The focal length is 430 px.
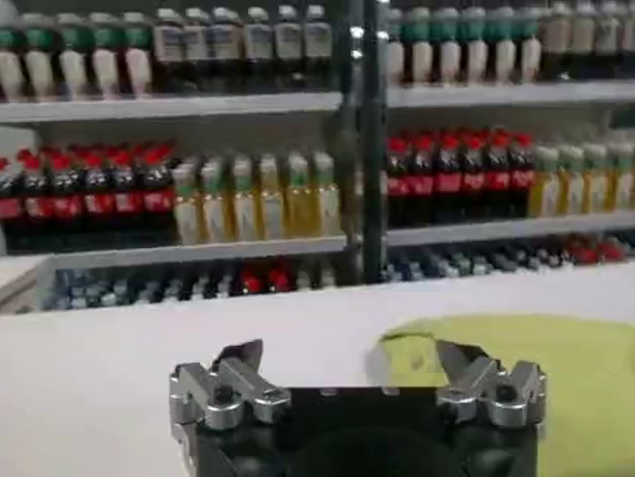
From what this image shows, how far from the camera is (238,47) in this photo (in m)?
1.05

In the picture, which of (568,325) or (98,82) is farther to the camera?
(98,82)

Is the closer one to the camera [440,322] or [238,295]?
[440,322]

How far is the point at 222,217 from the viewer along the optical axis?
1.10m

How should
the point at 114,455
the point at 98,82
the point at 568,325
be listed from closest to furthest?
the point at 114,455 → the point at 568,325 → the point at 98,82

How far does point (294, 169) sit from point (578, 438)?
0.90 meters

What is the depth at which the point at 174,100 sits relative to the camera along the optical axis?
3.345ft

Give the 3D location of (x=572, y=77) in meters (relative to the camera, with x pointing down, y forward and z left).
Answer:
(-0.443, 1.163, -0.701)

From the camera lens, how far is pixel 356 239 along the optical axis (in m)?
1.07

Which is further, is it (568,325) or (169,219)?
(169,219)

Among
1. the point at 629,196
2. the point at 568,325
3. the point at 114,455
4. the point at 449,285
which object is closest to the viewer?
the point at 114,455

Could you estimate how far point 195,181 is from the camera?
1105 millimetres

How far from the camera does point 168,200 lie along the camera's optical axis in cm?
108.2

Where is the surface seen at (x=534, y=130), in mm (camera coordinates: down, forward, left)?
(-371, 1459, -747)

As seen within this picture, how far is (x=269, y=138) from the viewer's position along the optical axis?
53.52 inches

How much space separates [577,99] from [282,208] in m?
0.83

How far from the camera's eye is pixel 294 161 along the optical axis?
1123 mm

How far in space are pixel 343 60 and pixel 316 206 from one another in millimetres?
362

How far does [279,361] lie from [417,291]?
24.4cm

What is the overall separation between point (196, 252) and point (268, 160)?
0.993 feet

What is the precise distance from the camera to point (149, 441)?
339mm

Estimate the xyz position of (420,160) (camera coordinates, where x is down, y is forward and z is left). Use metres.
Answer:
(-0.206, 1.134, -0.272)

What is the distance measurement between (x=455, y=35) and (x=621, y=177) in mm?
615
